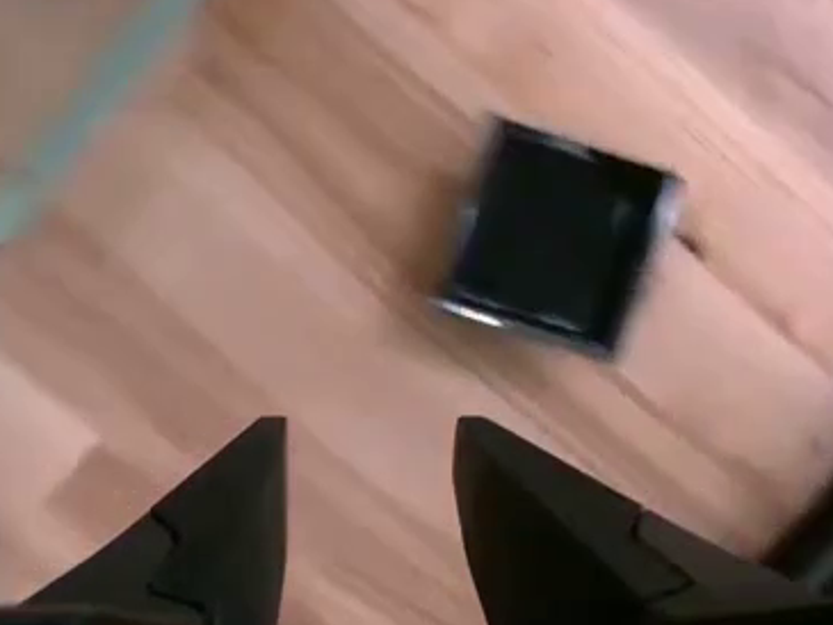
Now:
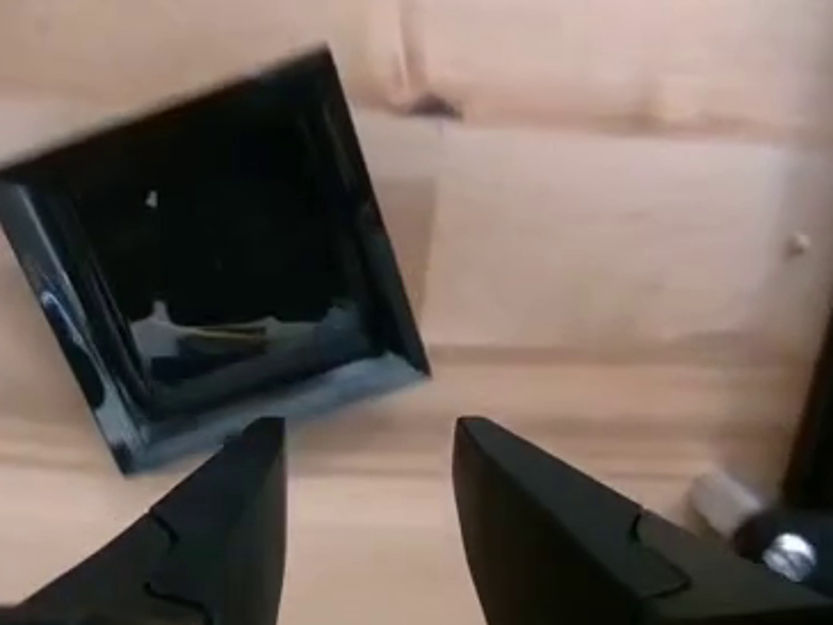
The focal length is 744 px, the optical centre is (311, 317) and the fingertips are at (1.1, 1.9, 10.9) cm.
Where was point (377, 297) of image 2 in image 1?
[610, 308]
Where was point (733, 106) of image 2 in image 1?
[829, 347]
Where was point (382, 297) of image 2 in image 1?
[612, 310]
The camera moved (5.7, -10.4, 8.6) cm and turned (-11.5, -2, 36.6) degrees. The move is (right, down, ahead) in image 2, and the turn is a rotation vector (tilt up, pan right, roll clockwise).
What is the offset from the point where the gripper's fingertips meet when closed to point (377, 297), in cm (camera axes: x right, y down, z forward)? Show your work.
Match in image 1: (610, 308)
Lens distortion: small
With the camera's turn undone = (610, 308) rotated by (11.5, 2, -36.6) degrees = (537, -33)
Parallax in y = -33 - 297 = -330 px
Pixels from centre = -33 - 317 = -350 px
Depth = (focal length · move down - pixels from centre · move ahead) / parallax = (744 · (-10.4) - (-350) · 8.6) / (-330) = (-7737.6 - (-3010)) / (-330) = -4727.6 / (-330) = 14.3 cm
Right of the camera = (x - centre x) · depth / focal length = (377 - 311) · 14.3 / 744 = 1.3 cm
Down from the camera = (y - centre y) · depth / focal length = (297 - 317) · 14.3 / 744 = -0.4 cm
Offset = (right, down, depth) - fingertips = (1.3, -0.4, 14.3) - (1.1, 1.9, 10.9) = (0.2, -2.3, 3.4) cm
Between the fingers? no
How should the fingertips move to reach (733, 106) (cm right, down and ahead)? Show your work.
Match in image 1: (829, 347)
Lens distortion: small
With the camera's turn undone = (829, 347) rotated by (11.5, 2, -36.6) degrees = (758, -147)
Parallax in y = -147 - 106 = -253 px
Pixels from centre = -147 - 317 = -464 px
Depth = (focal length · move down - pixels from centre · move ahead) / parallax = (744 · (-10.4) - (-464) · 8.6) / (-253) = (-7737.6 - (-3990.4)) / (-253) = -3747.2 / (-253) = 14.8 cm
Right of the camera = (x - centre x) · depth / focal length = (733 - 311) · 14.8 / 744 = 8.4 cm
Down from the camera = (y - centre y) · depth / focal length = (106 - 317) · 14.8 / 744 = -4.2 cm
Offset = (right, down, depth) - fingertips = (8.4, -4.2, 14.8) - (1.1, 1.9, 10.9) = (7.3, -6.1, 3.9) cm
Between the fingers? no
